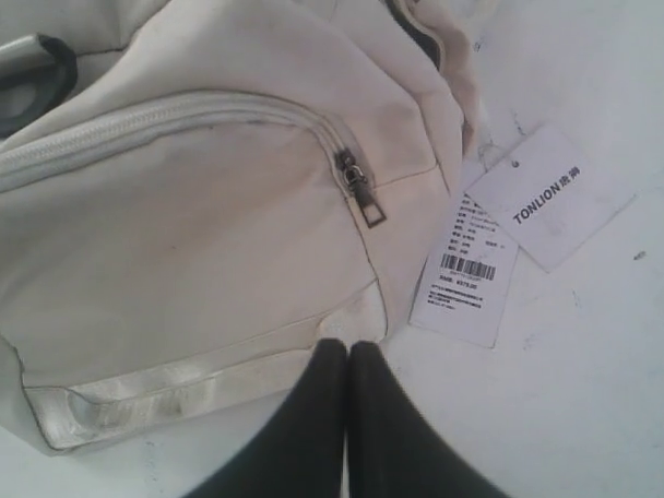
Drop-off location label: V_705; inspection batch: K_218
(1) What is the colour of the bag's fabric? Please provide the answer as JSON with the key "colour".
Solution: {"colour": "beige"}
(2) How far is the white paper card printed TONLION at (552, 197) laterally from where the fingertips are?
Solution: Right 4.8 in
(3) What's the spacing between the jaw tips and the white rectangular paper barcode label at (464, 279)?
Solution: Roughly 8.0 in
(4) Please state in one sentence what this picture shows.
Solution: The picture shows a pale fabric bag with a zipped pocket lying on a white surface, with two paper tags beside it and a dark gripper at the bottom edge.
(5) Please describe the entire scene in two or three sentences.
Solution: A light-coloured bag with a curved zip and a dark metal zip pull occupies the left and upper part of the view. To its right, two white paper tags, one bearing a barcode and the other printed with a brand name, rest on a white, slightly marked surface. The dark, tapered fingers of a gripper extend upward from the bottom edge.
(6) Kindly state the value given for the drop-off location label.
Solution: V_705
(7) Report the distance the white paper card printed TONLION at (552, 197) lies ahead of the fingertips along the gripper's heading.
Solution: Roughly 8.1 in
